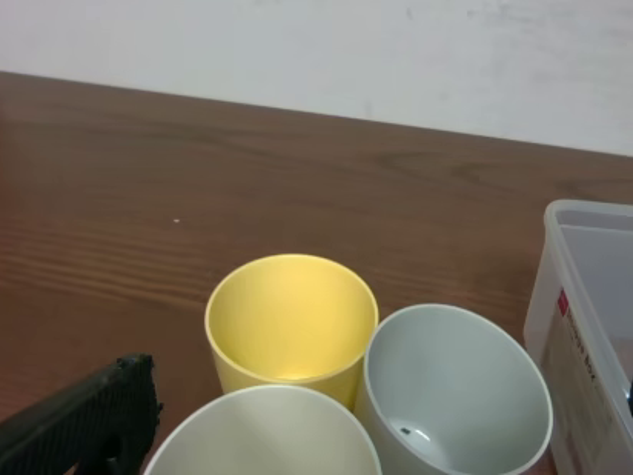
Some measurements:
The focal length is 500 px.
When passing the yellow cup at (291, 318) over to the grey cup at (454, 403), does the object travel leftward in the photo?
no
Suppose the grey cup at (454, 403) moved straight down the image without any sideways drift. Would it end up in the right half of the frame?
yes
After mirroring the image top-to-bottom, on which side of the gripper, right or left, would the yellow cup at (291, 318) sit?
left
